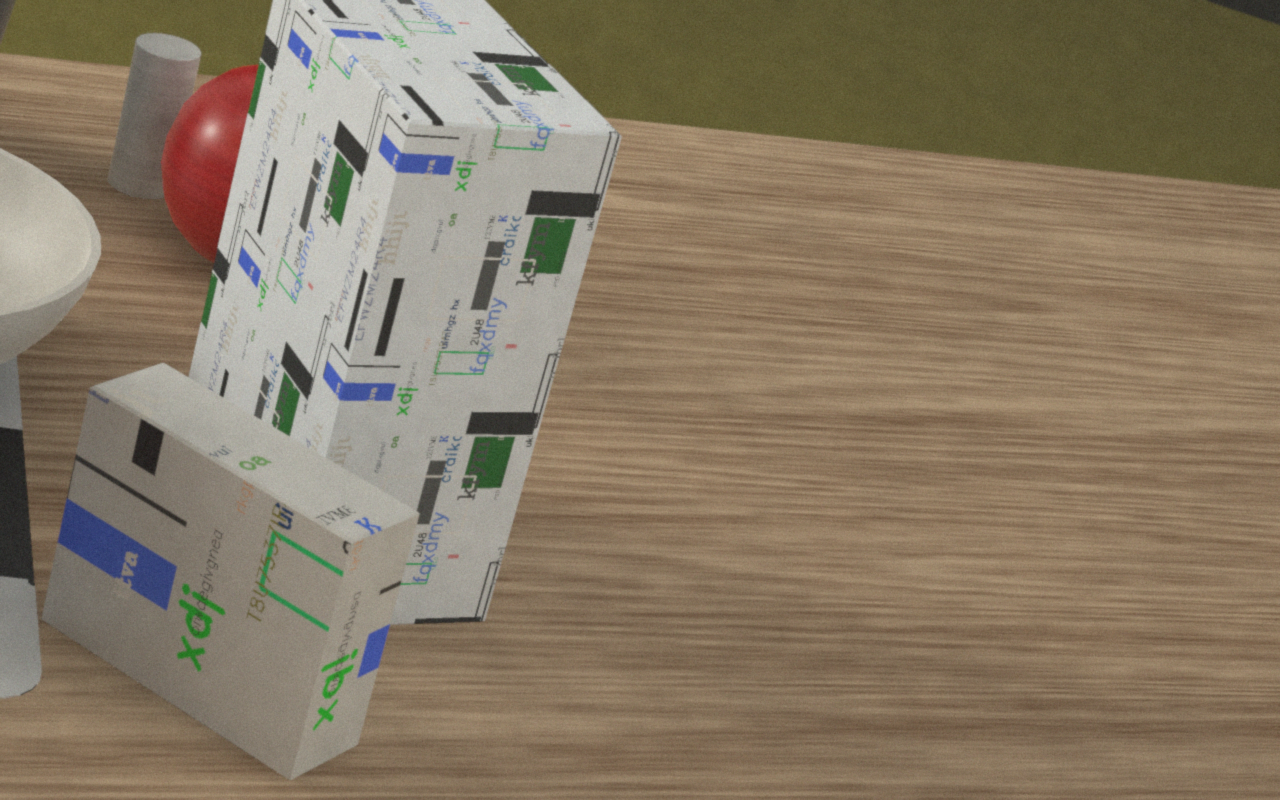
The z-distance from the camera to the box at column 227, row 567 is 76.7 centimetres.
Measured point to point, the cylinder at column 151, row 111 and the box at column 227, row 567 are 32.8 centimetres apart.
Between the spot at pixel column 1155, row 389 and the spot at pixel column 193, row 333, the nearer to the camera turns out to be the spot at pixel column 193, row 333.
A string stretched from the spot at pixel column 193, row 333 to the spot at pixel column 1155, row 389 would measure 38.7 centimetres.
